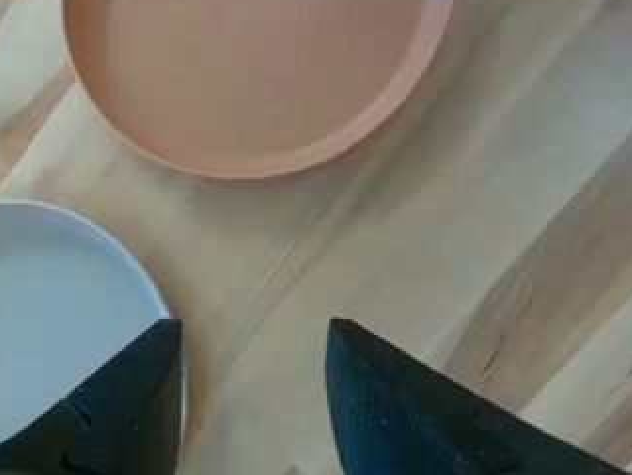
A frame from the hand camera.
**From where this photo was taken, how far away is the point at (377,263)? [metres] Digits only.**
0.304

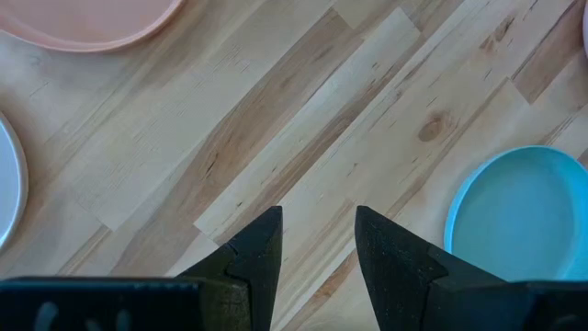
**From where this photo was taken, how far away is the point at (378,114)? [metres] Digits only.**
0.288

